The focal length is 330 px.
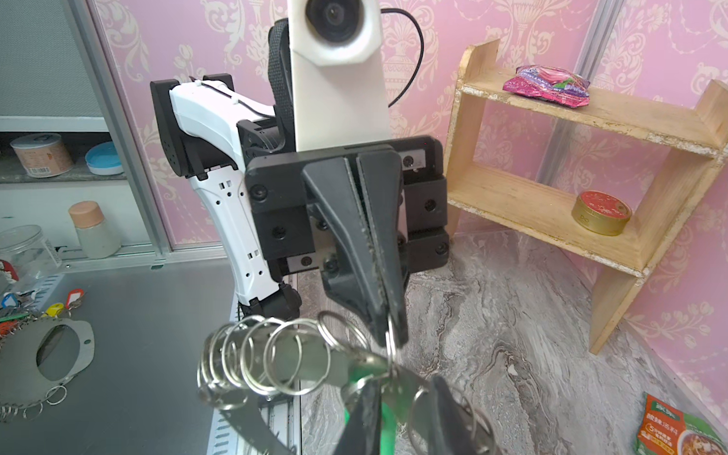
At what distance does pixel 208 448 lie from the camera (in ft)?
1.716

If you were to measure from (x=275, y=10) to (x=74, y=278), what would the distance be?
0.663 meters

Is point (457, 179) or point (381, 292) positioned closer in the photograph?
point (381, 292)

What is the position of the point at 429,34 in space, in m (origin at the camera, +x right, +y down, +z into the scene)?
(0.142, -0.387, 0.663)

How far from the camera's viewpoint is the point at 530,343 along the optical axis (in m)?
0.652

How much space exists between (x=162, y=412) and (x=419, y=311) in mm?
467

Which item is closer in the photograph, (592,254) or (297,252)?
(297,252)

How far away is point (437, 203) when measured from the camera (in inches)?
7.18

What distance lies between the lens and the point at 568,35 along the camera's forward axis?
70.2cm

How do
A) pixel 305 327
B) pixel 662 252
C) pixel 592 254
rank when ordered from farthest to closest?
1. pixel 592 254
2. pixel 662 252
3. pixel 305 327

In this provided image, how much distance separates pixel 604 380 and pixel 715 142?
43.7 cm

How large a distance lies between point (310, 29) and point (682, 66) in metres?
0.795

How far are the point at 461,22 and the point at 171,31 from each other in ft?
1.822

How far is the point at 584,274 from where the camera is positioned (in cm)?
81.0

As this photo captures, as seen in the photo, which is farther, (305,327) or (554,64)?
(554,64)

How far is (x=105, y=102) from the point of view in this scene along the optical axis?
0.633 metres

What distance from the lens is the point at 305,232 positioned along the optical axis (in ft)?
0.581

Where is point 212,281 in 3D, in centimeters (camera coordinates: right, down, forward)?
(-32.5, 10.9, 76.9)

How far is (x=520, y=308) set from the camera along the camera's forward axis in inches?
28.42

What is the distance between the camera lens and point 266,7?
1.979 feet

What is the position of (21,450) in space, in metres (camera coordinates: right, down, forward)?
(-0.463, 0.284, 0.526)

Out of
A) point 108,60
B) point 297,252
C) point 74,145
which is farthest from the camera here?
point 74,145

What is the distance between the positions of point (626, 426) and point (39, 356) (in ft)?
3.286
